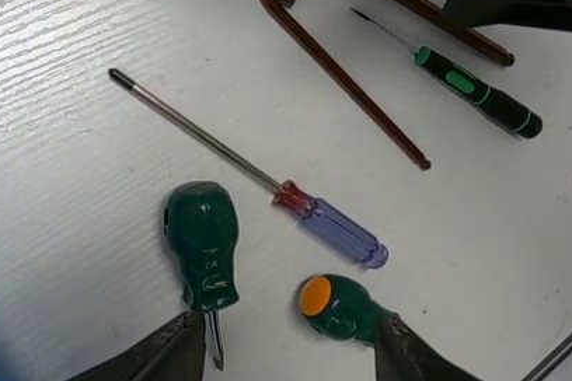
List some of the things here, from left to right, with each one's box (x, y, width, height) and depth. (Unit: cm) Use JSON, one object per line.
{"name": "purple handle screwdriver", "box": [109, 69, 279, 200], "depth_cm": 29.5}
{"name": "green precision screwdriver", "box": [163, 181, 77, 189], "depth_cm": 24.7}
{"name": "green precision screwdriver", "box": [299, 275, 91, 71], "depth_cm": 28.9}
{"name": "green precision screwdriver", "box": [350, 7, 193, 132], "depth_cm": 34.1}

